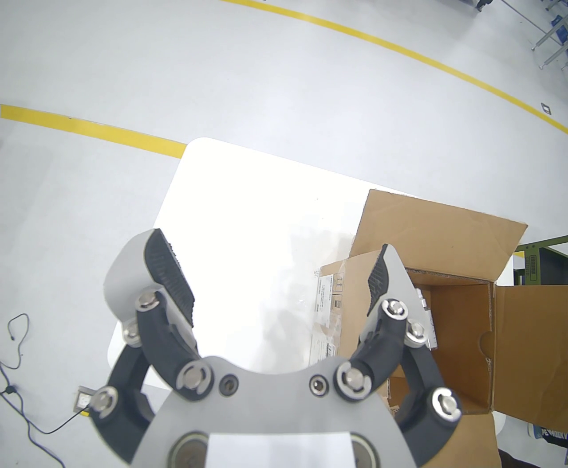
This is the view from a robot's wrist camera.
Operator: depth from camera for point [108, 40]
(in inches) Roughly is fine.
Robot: About 54 in
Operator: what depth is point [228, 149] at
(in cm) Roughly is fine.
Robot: About 57 cm
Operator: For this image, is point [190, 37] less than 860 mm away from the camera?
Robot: No
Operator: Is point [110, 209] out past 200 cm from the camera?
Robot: No
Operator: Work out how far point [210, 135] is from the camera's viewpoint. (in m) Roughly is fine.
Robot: About 1.29 m
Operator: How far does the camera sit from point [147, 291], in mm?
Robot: About 82 mm
